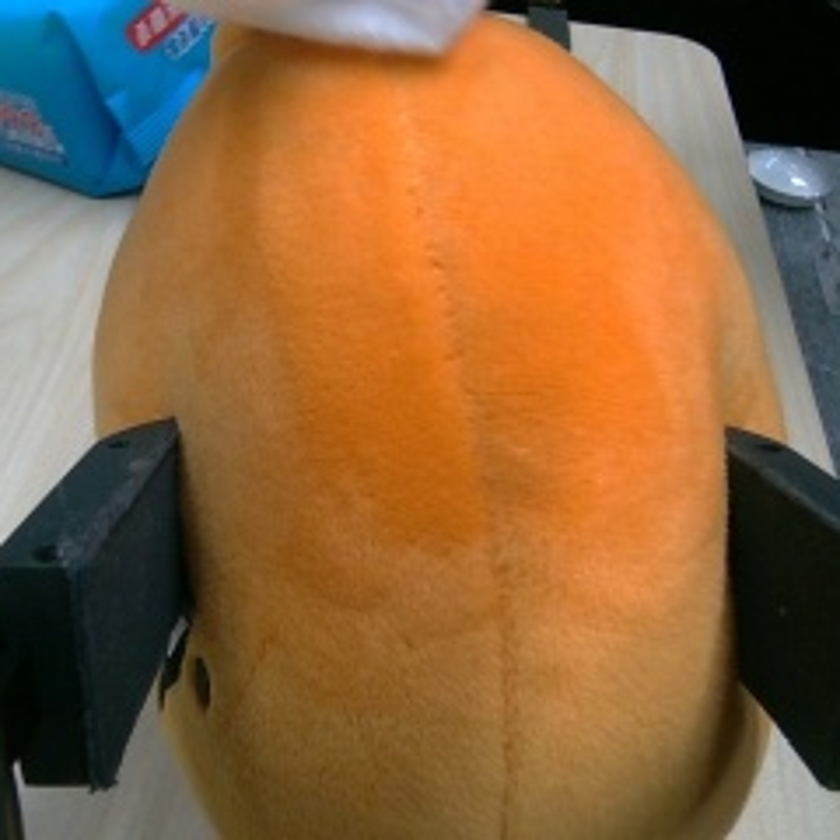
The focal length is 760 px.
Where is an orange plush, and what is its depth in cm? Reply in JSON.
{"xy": [428, 313], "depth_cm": 7.2}
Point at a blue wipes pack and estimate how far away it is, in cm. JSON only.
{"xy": [40, 82], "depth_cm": 23.6}
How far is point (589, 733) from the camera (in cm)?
7.0
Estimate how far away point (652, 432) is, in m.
0.074
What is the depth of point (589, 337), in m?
0.074
